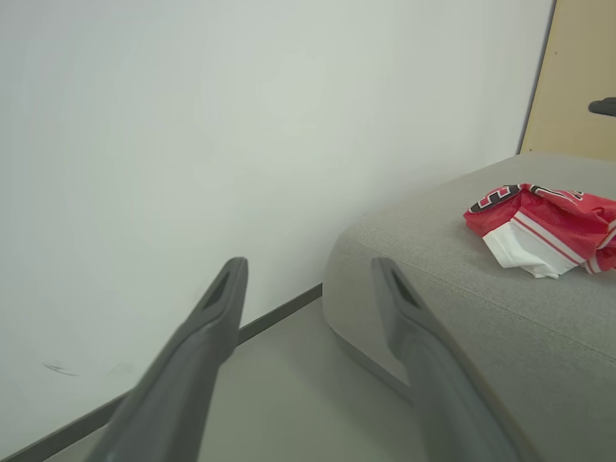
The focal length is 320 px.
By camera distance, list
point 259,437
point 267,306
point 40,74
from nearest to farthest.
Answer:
1. point 40,74
2. point 259,437
3. point 267,306

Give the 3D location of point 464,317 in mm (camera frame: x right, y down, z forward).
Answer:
(211, 118, 420)

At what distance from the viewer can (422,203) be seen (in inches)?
24.58

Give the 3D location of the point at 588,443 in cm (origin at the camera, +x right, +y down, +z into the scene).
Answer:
(31.3, 23.9, 32.9)

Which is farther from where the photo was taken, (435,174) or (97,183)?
(435,174)

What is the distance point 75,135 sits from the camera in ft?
1.41

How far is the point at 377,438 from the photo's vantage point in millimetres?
555

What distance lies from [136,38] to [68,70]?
10.0 centimetres

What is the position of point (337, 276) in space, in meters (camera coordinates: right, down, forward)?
(0.057, 0.087, 0.598)

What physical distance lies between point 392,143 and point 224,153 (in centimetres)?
53.2

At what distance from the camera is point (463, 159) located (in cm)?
126.7

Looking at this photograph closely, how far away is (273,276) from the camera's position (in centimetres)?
77.9

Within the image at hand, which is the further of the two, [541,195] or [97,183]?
[97,183]

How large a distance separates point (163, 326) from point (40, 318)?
0.20 m

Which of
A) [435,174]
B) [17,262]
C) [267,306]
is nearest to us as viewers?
[17,262]

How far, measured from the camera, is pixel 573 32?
3.993ft

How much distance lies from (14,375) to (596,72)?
2034 mm

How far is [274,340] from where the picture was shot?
0.77 m

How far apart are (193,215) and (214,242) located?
0.250 ft

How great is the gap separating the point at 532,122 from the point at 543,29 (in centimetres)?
42.3

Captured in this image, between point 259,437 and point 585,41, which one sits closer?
point 259,437

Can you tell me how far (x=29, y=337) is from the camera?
474 millimetres

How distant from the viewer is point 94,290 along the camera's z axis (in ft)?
1.70
